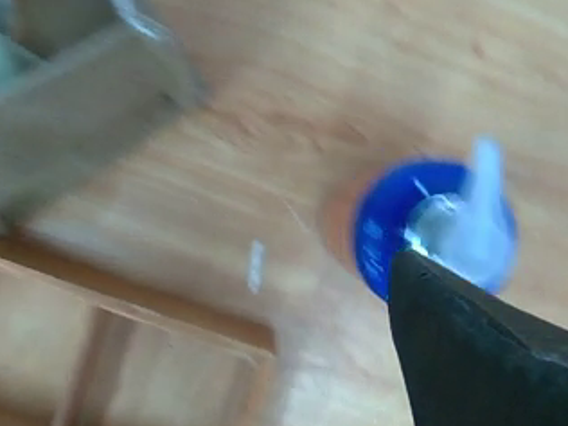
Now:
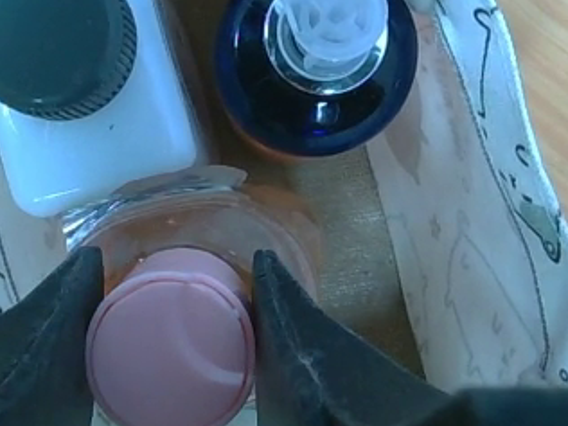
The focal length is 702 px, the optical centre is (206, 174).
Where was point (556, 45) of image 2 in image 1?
out of view
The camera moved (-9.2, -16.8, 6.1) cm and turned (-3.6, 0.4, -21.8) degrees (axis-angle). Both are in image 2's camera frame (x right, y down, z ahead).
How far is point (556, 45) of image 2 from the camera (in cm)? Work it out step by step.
Same point in image 1: out of view, so can't triangulate
Depth by eye ≈ 31.1 cm
